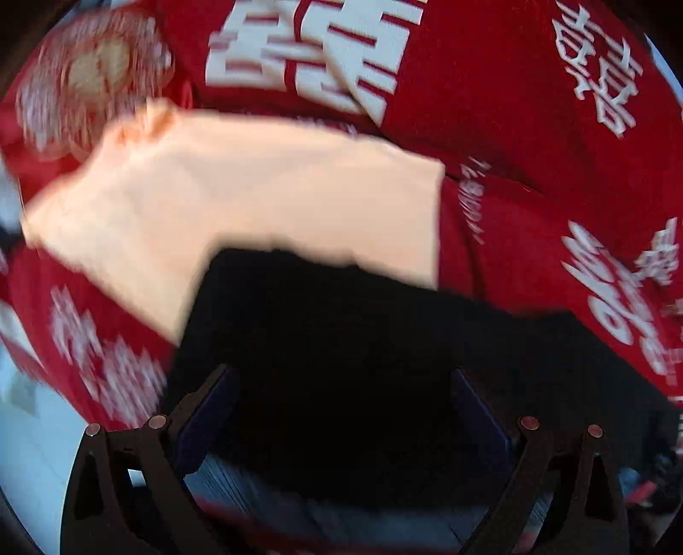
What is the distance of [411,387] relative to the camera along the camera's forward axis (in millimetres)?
138

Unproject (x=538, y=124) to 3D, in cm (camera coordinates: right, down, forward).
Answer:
(30.8, -26.3, 26.8)

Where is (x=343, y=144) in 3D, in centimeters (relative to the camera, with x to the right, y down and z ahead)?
(0.0, -19.4, 31.2)

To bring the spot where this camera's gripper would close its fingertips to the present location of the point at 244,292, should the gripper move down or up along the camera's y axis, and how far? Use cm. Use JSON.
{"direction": "up", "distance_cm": 3.4}

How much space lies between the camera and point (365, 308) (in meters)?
0.159

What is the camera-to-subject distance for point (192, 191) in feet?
0.741

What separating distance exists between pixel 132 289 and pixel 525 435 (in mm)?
260

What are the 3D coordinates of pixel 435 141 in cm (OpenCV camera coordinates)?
(14.7, -24.0, 35.6)

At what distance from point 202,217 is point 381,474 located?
0.243 m

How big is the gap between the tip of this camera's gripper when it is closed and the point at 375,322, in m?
0.035

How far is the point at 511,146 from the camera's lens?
1.019 feet

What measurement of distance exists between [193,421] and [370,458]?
3.56 inches

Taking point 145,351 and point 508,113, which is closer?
point 145,351

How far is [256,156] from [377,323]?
24.1cm

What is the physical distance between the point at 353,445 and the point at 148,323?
0.166m

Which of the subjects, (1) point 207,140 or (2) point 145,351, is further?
(1) point 207,140

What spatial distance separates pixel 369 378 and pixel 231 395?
73mm

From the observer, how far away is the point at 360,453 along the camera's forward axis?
11.8 cm

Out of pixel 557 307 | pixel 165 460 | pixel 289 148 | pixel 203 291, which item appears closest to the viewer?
pixel 165 460

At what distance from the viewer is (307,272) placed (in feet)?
0.549

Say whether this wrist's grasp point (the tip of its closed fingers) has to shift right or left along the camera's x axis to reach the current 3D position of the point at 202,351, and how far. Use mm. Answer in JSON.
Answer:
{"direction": "left", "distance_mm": 82}

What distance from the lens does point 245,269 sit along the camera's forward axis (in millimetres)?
167

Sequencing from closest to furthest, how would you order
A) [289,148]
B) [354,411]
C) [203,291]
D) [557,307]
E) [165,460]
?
1. [165,460]
2. [354,411]
3. [203,291]
4. [557,307]
5. [289,148]

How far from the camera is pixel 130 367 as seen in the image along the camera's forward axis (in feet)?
0.463

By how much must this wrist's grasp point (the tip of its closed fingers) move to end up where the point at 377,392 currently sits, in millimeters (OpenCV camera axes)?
(19, 21, 5)

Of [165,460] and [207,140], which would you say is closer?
[165,460]

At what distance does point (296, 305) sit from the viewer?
156mm
